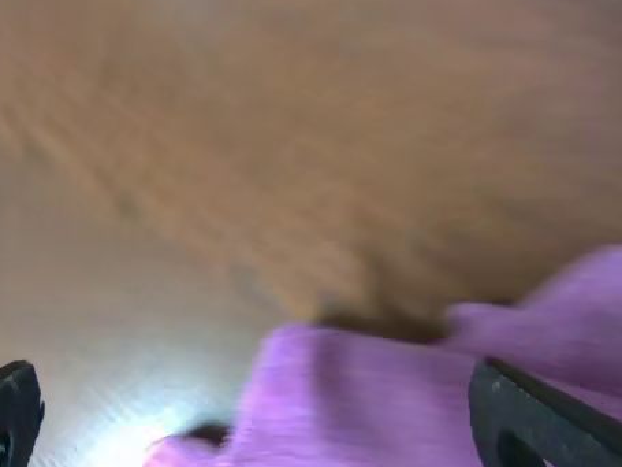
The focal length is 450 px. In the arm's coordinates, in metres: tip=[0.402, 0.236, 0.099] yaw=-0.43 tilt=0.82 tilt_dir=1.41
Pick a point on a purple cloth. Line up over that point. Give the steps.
Purple cloth: at (353, 406)
Where the gripper would land: (307, 394)
Error right in the picture: about 0.016 m
Error up in the picture: about -0.005 m
Picture right, in the arm's axes = (cos(yaw), sin(yaw)) = (cos(-0.43), sin(-0.43)) = (0.909, -0.417)
Picture up, in the arm's axes = (-sin(yaw), cos(yaw)) = (0.417, 0.909)
Move = error right * picture right + error up * picture up = 0.016 * (0.909, -0.417) + (-0.005) * (0.417, 0.909) = (0.012, -0.011) m
Target = tip + move = (0.402, 0.236) + (0.012, -0.011) = (0.414, 0.225) m
Distance to move = sqrt(0.012^2 + (-0.011)^2) = 0.016 m
Already lined up (within 0.02 m)? 0.016 < 0.02, so yes
